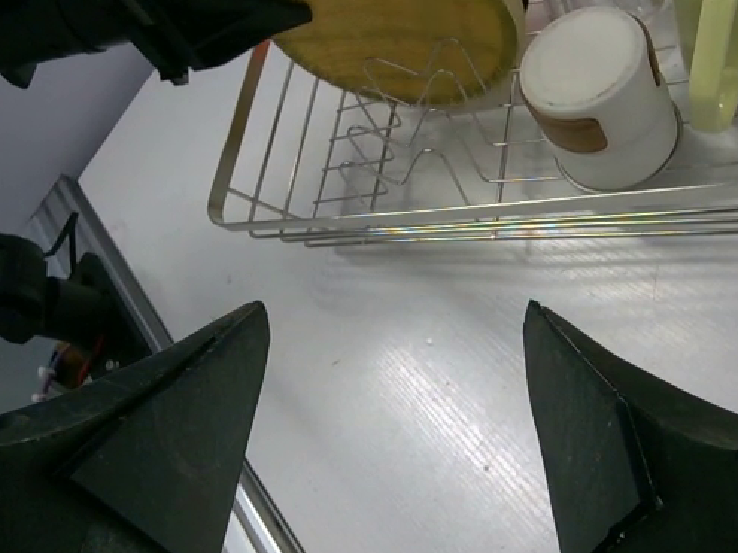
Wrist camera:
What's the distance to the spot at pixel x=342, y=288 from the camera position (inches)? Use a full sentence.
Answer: The spot at pixel x=342, y=288 has a depth from the camera of 19 inches.
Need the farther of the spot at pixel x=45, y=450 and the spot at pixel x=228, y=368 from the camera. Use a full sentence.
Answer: Ranking the spot at pixel x=45, y=450 and the spot at pixel x=228, y=368 by depth, the farther comes out as the spot at pixel x=228, y=368.
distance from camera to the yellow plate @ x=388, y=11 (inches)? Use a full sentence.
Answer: The z-distance from the camera to the yellow plate @ x=388, y=11 is 15 inches.
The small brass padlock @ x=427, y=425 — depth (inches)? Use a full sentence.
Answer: This image doesn't seem to have a small brass padlock in it.
